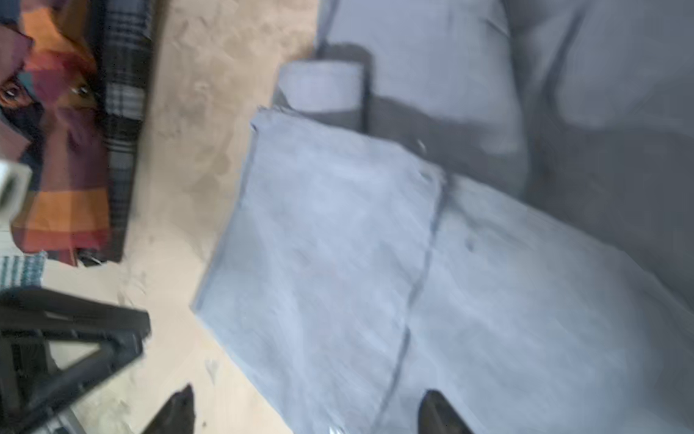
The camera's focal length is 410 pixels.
The surface at (469, 229) or the surface at (193, 204): which one is nearer the camera?
the surface at (469, 229)
The surface at (498, 229) or the surface at (163, 54): which one is nearer the camera?
the surface at (498, 229)
The surface at (408, 113) or the surface at (121, 48): which one is nearer the camera?
the surface at (408, 113)
Distance of the surface at (408, 113) relative to the surface at (498, 229)?
77 mm
What is the direct line distance between the surface at (121, 48) and the surface at (677, 144)?
406 mm
What distance separates the surface at (677, 144) from the camera?
163 mm
How far from the surface at (193, 204) is the surface at (469, 229)?
257 mm
